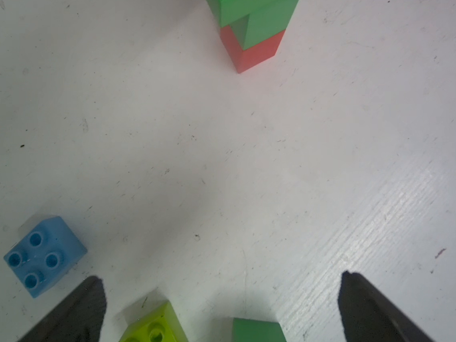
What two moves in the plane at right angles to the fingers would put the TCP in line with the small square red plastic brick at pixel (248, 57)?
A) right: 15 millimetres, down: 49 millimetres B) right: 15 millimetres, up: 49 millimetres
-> B
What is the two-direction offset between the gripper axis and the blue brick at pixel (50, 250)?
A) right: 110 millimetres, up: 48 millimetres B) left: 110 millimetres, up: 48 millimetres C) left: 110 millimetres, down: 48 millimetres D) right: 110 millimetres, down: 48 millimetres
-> C
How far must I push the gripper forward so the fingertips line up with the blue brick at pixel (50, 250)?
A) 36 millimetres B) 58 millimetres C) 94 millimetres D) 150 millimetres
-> B
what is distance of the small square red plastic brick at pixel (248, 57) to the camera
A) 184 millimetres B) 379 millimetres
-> A
